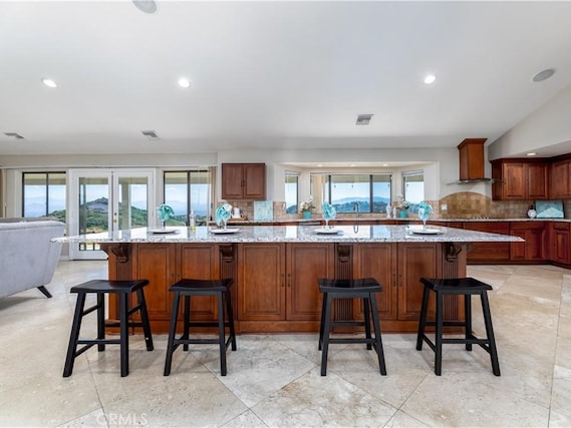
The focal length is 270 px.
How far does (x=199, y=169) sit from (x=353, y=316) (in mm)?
4901

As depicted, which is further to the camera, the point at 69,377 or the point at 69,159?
the point at 69,159

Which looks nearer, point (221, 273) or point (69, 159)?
point (221, 273)

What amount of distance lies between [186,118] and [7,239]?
2826 mm

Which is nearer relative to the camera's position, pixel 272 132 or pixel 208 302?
pixel 208 302

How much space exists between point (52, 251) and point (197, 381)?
3.03m

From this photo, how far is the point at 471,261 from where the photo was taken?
17.2 feet

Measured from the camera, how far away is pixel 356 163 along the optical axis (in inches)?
235

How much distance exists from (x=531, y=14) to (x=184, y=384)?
15.4ft

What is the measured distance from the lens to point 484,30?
9.66 ft

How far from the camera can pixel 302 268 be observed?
2.42 meters

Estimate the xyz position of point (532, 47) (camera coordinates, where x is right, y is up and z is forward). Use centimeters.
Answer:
(300, 202, 320)

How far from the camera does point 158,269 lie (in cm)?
249

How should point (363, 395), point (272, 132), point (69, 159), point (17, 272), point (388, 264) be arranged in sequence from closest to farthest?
point (363, 395), point (388, 264), point (17, 272), point (272, 132), point (69, 159)

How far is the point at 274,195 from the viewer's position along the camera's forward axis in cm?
595

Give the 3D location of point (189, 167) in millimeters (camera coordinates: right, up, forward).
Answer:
(-2106, 1021, 6143)

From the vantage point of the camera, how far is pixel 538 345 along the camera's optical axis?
84.6 inches

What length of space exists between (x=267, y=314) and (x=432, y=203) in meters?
4.89

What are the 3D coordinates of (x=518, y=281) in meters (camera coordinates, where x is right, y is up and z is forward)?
(3.54, -1.02, 4.01)

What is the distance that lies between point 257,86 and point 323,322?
3273 mm

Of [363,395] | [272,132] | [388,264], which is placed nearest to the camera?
[363,395]

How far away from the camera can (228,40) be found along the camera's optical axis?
3146mm

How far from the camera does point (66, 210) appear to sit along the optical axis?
244 inches
